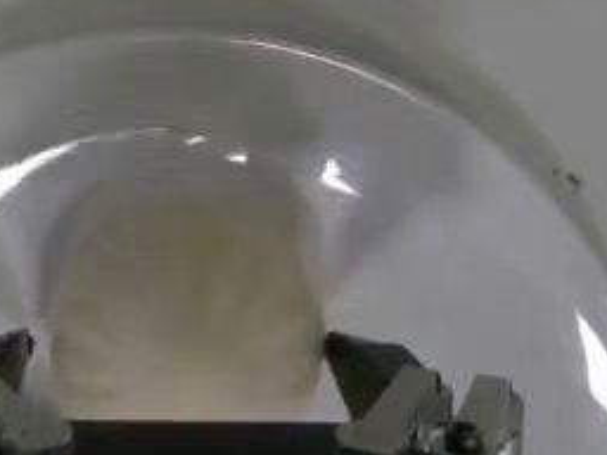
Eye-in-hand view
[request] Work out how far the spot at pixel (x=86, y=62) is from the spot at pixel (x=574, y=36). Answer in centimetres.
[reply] 17.3 cm
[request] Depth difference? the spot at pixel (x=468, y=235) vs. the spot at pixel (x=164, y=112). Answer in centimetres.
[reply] 3.5 cm
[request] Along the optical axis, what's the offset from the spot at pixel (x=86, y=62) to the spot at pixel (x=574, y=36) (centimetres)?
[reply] 7.9 cm
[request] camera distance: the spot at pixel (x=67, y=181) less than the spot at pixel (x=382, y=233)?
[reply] yes
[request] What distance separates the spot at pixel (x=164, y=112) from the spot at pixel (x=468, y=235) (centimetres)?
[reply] 10.3 cm
